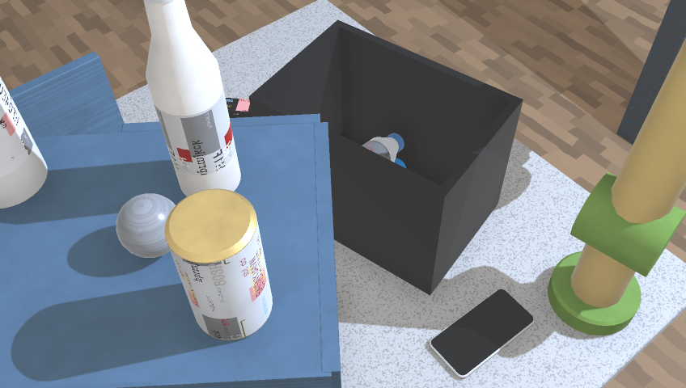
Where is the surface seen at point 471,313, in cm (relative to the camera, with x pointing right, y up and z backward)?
(17.5, -16.3, -94.8)

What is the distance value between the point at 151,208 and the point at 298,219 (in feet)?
0.444

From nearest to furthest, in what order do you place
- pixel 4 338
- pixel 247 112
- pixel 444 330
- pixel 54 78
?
pixel 4 338 < pixel 54 78 < pixel 444 330 < pixel 247 112

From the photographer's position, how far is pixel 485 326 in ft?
3.068

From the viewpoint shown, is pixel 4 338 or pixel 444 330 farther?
pixel 444 330

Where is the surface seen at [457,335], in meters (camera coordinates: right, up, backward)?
(0.153, -0.189, -0.927)

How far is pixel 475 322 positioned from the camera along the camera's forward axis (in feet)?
3.080

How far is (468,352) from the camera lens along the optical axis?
35.87 inches

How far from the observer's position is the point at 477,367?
900 mm

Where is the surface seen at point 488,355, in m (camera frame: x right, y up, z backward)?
(0.190, -0.211, -0.908)

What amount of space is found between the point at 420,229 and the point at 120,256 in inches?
15.46

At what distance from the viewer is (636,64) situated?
2.581 metres

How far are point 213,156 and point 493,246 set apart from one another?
1.769 feet

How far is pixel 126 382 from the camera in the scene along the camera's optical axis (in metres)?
0.549

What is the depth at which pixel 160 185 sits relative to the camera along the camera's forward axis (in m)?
0.678

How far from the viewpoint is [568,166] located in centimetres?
227.1

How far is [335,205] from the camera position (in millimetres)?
972

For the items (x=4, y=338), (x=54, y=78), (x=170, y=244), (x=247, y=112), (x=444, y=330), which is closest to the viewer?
(x=170, y=244)

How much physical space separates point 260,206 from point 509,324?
0.441 m

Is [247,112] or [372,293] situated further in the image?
[247,112]

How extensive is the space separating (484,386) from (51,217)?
0.560 m

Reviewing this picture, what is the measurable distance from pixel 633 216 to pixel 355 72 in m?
0.462
